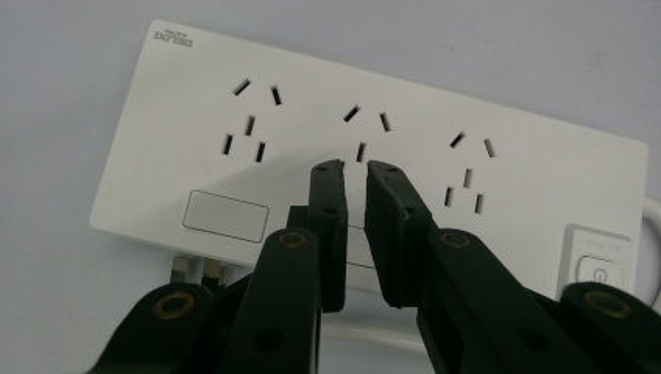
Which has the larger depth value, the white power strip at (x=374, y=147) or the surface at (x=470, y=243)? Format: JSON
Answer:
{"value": "white power strip at (x=374, y=147)"}
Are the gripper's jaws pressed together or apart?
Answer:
The gripper's jaws are slightly apart.
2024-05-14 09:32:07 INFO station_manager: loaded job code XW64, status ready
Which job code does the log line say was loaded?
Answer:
The job code loaded was XW64.
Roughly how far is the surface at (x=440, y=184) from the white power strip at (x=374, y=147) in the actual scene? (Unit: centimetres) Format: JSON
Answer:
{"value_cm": 3.0}
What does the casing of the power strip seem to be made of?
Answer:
White plastic
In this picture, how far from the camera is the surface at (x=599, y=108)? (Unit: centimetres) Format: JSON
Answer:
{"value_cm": 17.0}
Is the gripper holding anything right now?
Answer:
No, there is nothing between the gripper's jaws.
